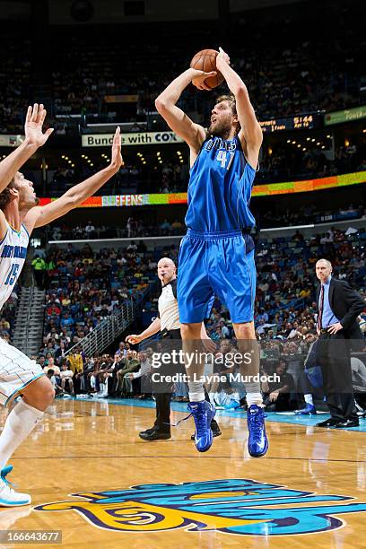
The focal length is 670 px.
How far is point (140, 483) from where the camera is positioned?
16.9 feet

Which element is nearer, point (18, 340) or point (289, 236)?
point (18, 340)

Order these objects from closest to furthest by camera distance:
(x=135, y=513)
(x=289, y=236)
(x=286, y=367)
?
(x=135, y=513) → (x=286, y=367) → (x=289, y=236)

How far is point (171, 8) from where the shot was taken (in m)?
35.9

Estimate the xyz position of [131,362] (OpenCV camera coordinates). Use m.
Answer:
(-1.32, 2.26, 17.19)

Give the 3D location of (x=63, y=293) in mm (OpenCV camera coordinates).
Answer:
(-5066, 816, 28422)

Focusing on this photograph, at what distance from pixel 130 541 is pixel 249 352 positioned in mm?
1560

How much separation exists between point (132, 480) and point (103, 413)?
792 cm

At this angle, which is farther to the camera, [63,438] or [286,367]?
[286,367]

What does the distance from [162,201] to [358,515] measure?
91.6 feet

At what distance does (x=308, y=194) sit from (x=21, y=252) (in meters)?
28.8

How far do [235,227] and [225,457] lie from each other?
2.81m

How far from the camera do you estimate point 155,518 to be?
385cm

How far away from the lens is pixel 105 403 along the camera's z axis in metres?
16.5

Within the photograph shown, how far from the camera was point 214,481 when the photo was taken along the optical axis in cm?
514

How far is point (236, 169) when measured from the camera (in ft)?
15.6

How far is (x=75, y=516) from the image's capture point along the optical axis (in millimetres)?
3973

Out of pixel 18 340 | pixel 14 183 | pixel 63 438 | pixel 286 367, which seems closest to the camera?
pixel 14 183

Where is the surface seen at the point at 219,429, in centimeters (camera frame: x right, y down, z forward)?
(47, 198, 861)

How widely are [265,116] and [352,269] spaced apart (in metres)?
10.1

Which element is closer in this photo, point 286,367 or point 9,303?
point 286,367

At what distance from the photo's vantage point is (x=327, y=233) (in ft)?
94.6

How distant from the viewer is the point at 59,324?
26562 millimetres
